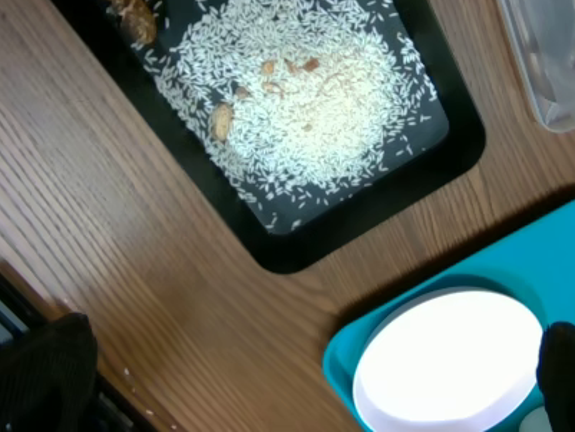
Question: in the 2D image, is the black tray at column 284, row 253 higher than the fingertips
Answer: Yes.

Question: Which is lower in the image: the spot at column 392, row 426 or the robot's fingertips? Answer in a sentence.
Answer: The spot at column 392, row 426 is lower in the image.

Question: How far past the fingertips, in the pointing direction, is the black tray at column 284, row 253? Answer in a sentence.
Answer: The along-axis distance from the fingertips to the black tray at column 284, row 253 works out to 9.3 in.

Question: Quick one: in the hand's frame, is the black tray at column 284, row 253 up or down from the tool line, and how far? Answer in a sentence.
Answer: The up/down move of the end effector in its own frame that lines it up with the black tray at column 284, row 253 is 5.8 in down.

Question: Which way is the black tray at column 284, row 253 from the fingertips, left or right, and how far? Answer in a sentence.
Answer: The left-right offset of the black tray at column 284, row 253 with respect to the end effector is 1.1 in to the left.

